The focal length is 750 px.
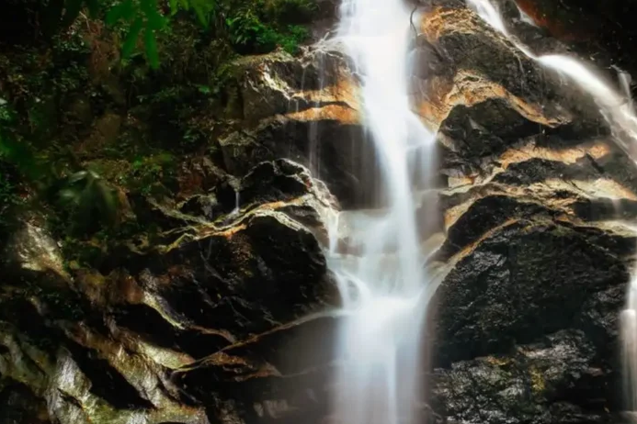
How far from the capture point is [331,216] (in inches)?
368

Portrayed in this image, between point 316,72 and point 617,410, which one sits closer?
point 617,410

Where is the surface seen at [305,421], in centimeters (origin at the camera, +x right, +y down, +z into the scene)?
(-14, 229, 821)

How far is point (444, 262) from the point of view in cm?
850

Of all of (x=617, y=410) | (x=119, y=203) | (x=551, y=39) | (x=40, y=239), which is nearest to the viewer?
(x=119, y=203)

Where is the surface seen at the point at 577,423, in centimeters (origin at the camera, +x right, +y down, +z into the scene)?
(266, 218, 758)

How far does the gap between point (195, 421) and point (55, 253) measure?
107 inches

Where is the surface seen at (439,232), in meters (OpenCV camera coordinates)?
(1.48, 0.25, 9.01)

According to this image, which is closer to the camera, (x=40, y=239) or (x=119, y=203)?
(x=119, y=203)

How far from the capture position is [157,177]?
31.4 ft

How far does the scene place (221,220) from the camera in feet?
30.2

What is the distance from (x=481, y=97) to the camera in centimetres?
991

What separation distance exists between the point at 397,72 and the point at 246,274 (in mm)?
4113

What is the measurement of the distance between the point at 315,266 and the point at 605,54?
6.45m

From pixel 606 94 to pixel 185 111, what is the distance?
613 centimetres

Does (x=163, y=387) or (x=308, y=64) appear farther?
(x=308, y=64)

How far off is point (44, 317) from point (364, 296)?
366 cm

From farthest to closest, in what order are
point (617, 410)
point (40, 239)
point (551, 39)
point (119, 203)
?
point (551, 39)
point (40, 239)
point (617, 410)
point (119, 203)

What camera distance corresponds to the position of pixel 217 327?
8747mm

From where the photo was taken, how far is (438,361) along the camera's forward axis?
26.0 feet

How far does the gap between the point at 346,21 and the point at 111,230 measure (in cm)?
1080

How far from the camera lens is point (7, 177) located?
9.35m

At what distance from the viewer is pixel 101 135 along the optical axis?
415 inches
